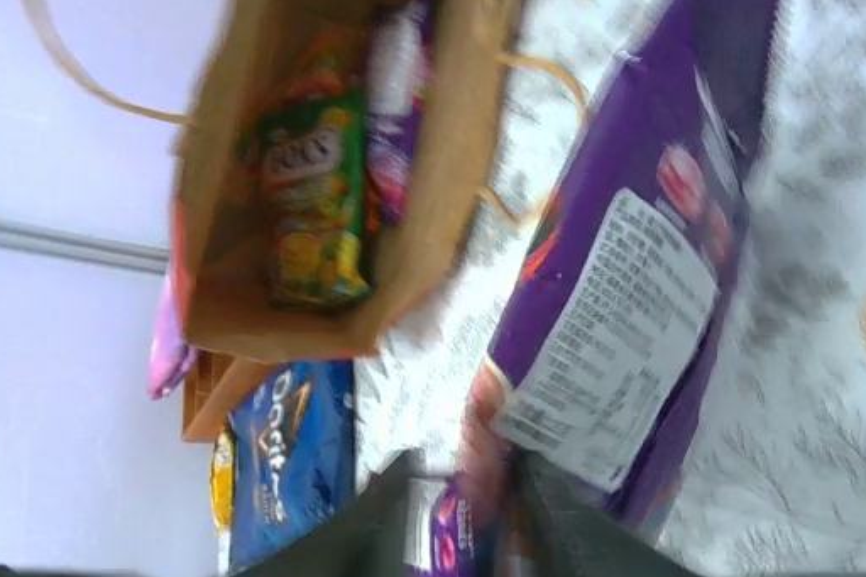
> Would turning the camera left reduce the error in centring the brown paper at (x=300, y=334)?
yes
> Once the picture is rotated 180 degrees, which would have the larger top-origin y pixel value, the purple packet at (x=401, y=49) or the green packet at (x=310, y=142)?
the purple packet
